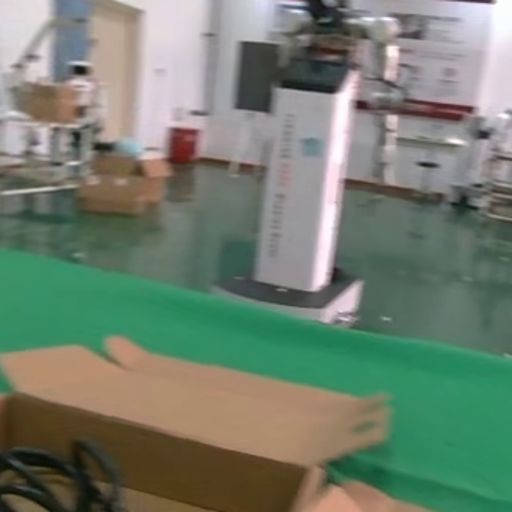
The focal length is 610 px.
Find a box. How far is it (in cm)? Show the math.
Pixel: (47, 102)
Edge pixels: (20, 103), (76, 103)
Apparent size = 76 - 20 = 56 px
Actual size ≈ 46.2 cm
Depth = focal length × actual size / apparent size = 610 × 46.2 / 56 = 503.2 cm
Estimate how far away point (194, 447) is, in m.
0.431
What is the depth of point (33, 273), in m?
0.896
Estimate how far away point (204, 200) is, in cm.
560.4
